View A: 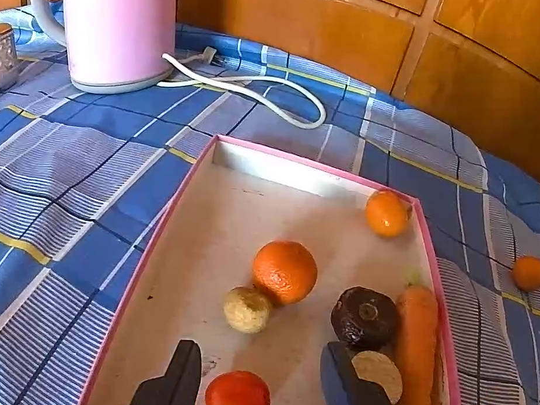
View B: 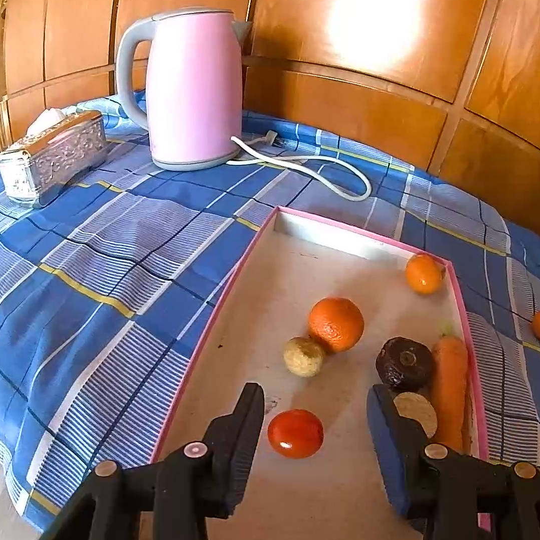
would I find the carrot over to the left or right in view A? Right.
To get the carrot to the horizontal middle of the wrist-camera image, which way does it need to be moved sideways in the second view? Left.
